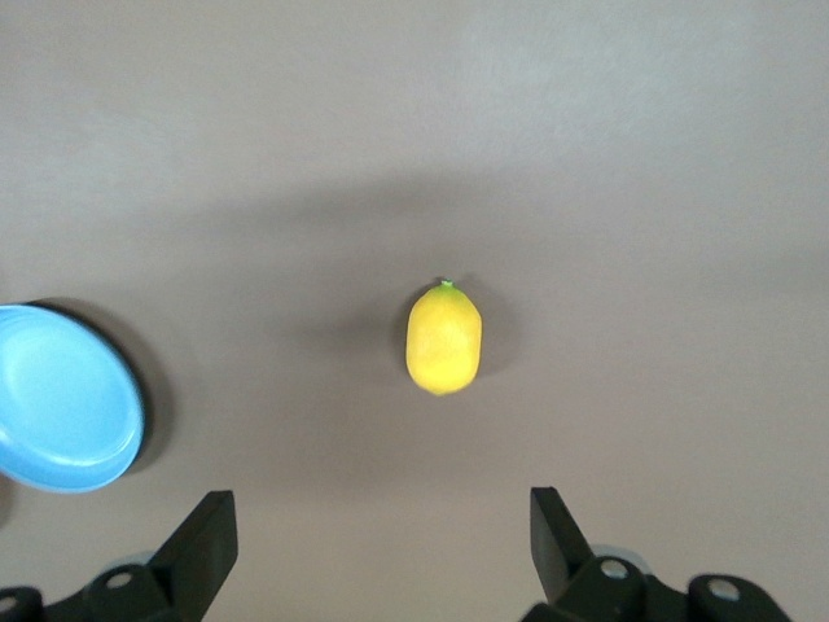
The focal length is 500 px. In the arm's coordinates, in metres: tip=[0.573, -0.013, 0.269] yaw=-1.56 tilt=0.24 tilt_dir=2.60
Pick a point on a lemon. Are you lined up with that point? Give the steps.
Lemon: pixel (444, 320)
Going straight down, the gripper lands at: (439, 293)
Error right in the picture ≈ 0.006 m
Error up in the picture ≈ -0.016 m
Picture right, in the arm's axes = (cos(yaw), sin(yaw)) = (cos(-1.56), sin(-1.56)) = (0.011, -1.000)
Picture up, in the arm's axes = (-sin(yaw), cos(yaw)) = (1.000, 0.011)
Move = error right * picture right + error up * picture up = 0.006 * (0.011, -1.000) + (-0.016) * (1.000, 0.011) = (-0.016, -0.006) m
Goal = tip + move = (0.573, -0.013) + (-0.016, -0.006) = (0.557, -0.019) m
Distance to move = sqrt((-0.016)^2 + (-0.006)^2) = 0.017 m
Lined up (within 0.02 m)? 0.017 < 0.02, so yes
